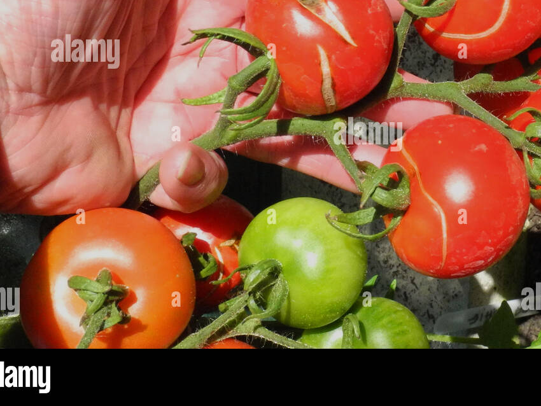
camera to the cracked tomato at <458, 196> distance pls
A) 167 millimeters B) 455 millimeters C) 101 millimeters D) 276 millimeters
D)
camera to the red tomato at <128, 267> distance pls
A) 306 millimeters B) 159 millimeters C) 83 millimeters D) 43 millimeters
A)
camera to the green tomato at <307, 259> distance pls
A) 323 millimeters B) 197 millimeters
A)
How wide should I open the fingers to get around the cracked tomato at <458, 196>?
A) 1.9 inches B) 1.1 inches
A)
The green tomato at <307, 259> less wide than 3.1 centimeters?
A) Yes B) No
B)
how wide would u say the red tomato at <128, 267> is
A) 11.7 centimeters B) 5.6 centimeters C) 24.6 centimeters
B)
